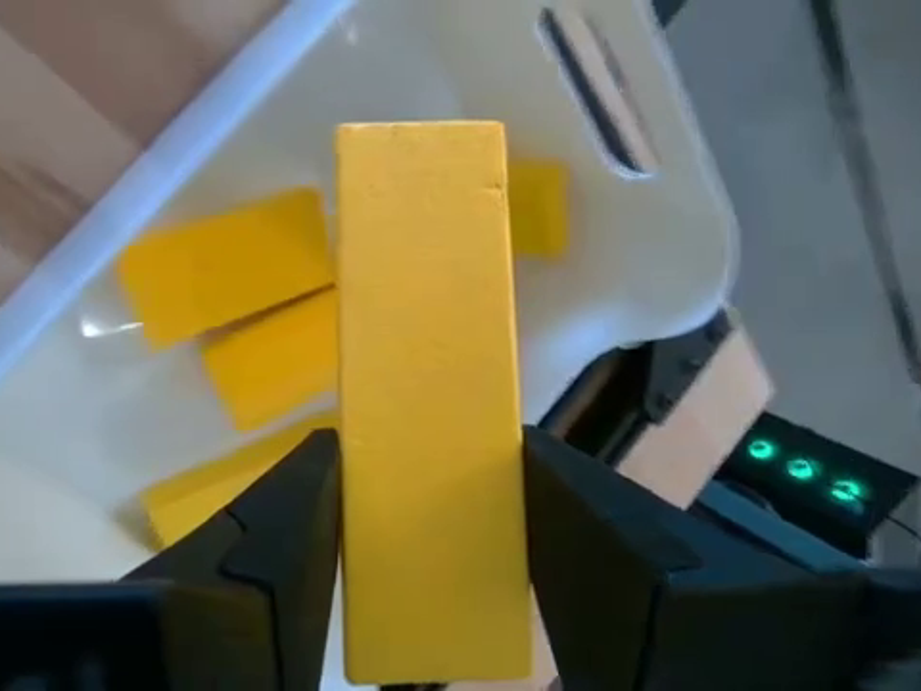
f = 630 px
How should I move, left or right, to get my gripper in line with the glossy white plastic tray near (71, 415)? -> The answer is left.
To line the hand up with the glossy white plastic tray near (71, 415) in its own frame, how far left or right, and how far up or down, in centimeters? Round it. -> In the end effector's frame, pointing the fingers straight at the glossy white plastic tray near (71, 415) calls for a shift of 10 cm to the left and 3 cm down.
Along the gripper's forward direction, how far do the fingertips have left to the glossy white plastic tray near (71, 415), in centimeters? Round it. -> The glossy white plastic tray near (71, 415) is 8 cm ahead.
